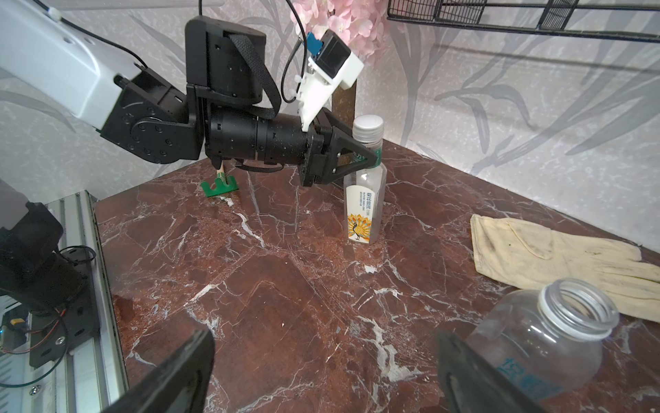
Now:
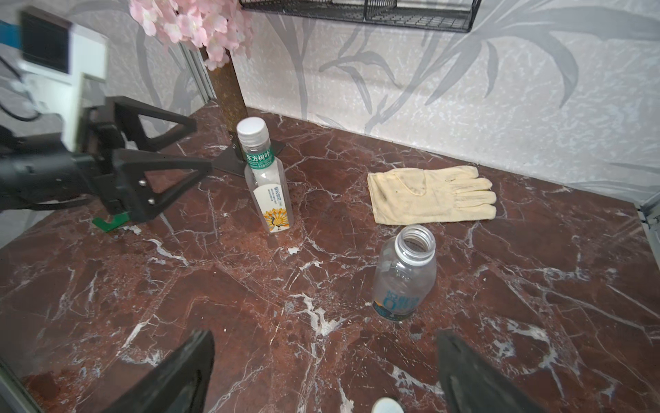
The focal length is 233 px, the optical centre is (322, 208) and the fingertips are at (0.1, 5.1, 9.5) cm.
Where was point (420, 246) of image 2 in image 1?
[584, 313]
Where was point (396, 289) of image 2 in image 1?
[522, 361]
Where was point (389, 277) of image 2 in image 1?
[513, 340]
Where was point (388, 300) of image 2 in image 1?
[502, 372]
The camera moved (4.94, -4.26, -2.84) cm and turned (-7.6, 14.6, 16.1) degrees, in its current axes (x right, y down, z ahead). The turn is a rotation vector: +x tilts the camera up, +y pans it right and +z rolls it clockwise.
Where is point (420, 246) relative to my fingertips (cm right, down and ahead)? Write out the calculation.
Same point in image 1: (584, 313)
Lens distortion: small
Corrected for the turn = (584, 313) rotated by (7.6, -14.6, -16.1) degrees = (483, 210)
Disparity in x = 483 - 420 = 63 px
Pixels from centre = 483 - 322 = 161 px
Depth = (focal length * move right - pixels from centre * move ahead) / disparity = (233 * 4.94 - 161 * (-2.84)) / 63 = (1151.02 - (-457.24)) / 63 = 1608.26 / 63 = 25.5 cm
Right of the camera ≈ 10.8 cm
Down from the camera ≈ 3.9 cm
Offset = (right, down, depth) - fingertips = (10.8, 3.9, 25.5) - (0.1, 5.1, 9.5) = (10.7, -1.2, 16.0) cm
Between the fingers? no
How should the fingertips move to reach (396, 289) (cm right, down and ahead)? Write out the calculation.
Same point in image 1: (522, 361)
Lens distortion: small
Corrected for the turn = (522, 361) rotated by (7.6, -14.6, -16.1) degrees = (451, 260)
Disparity in x = 451 - 396 = 55 px
Pixels from centre = 451 - 322 = 129 px
Depth = (focal length * move right - pixels from centre * move ahead) / disparity = (233 * 4.94 - 129 * (-2.84)) / 55 = (1151.02 - (-366.36)) / 55 = 1517.38 / 55 = 27.6 cm
Right of the camera ≈ 8.8 cm
Down from the camera ≈ 9.0 cm
Offset = (right, down, depth) - fingertips = (8.8, 9.0, 27.6) - (0.1, 5.1, 9.5) = (8.7, 3.9, 18.1) cm
Between the fingers? no
